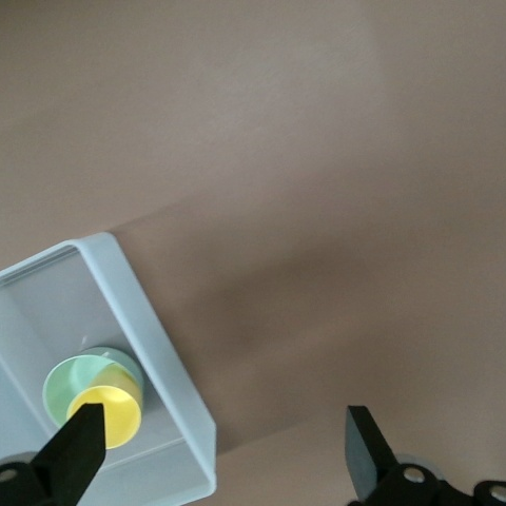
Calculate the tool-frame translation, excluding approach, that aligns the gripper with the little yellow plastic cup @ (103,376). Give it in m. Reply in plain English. Aligning the claw with the little yellow plastic cup @ (103,376) in the gripper frame takes 0.164 m left and 0.103 m down.
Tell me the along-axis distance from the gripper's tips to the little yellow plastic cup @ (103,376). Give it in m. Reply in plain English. The approach depth from the fingertips to the little yellow plastic cup @ (103,376) is about 0.300 m.
